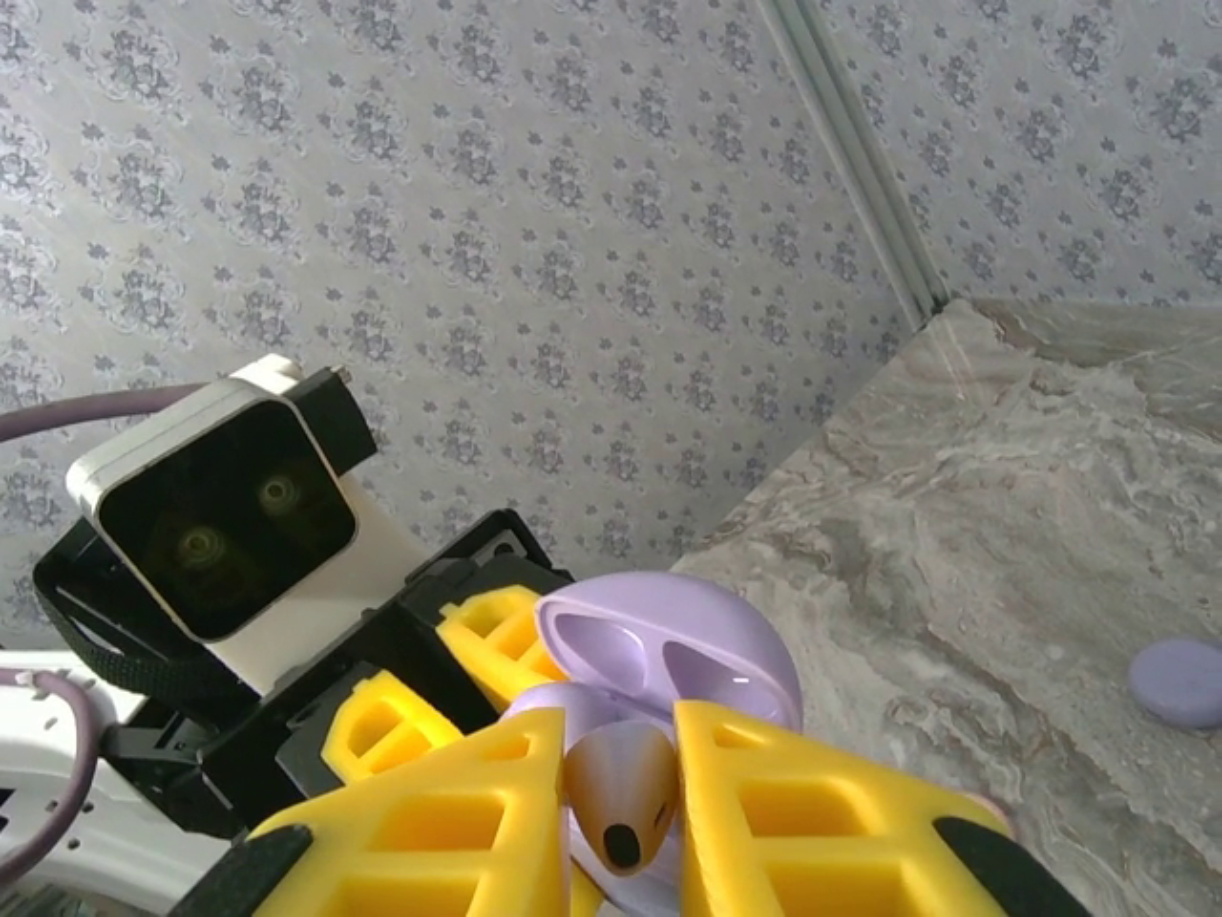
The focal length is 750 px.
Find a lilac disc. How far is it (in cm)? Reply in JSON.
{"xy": [1173, 673], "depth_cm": 39.9}
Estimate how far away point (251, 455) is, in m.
0.166
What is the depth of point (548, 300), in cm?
72.8
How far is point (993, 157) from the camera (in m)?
0.701
